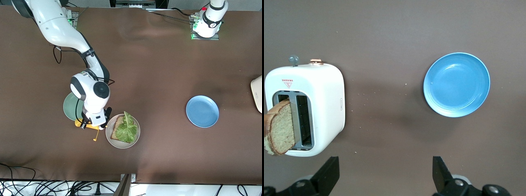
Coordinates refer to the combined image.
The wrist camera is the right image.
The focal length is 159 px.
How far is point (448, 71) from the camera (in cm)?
48.3
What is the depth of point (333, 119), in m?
0.431
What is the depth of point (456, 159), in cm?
56.6
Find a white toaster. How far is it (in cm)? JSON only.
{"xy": [305, 110], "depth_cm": 38.3}
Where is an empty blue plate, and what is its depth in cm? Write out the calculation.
Location: (456, 84)
Endpoints: (423, 84), (490, 84)
Apparent span = 490 - 423 = 67 px
Real span ≈ 19.7 cm
Depth = focal length × real span / apparent span = 159 × 19.7 / 67 = 46.8 cm
